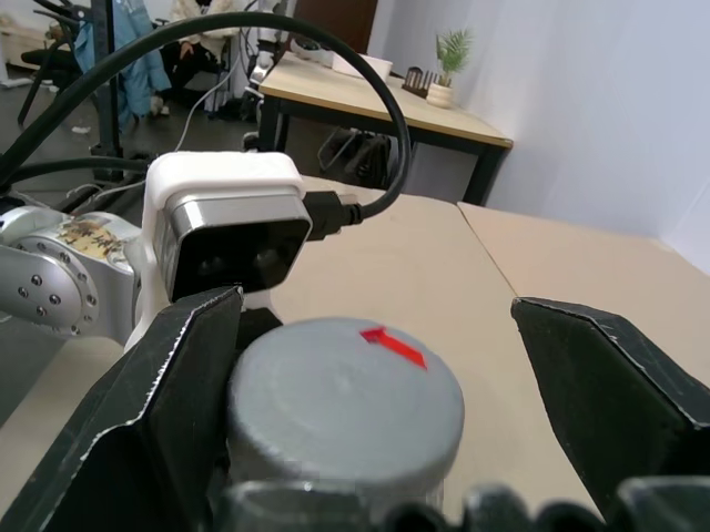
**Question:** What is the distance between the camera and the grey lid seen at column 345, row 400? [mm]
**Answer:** Roughly 81 millimetres.

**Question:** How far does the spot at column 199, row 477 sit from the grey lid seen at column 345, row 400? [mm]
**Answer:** Around 27 millimetres.

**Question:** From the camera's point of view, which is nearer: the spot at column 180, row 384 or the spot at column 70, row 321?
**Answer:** Looks like the spot at column 180, row 384.

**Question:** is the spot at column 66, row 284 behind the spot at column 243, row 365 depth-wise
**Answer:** Yes.

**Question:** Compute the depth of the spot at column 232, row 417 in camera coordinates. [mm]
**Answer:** I'd say 77 millimetres.

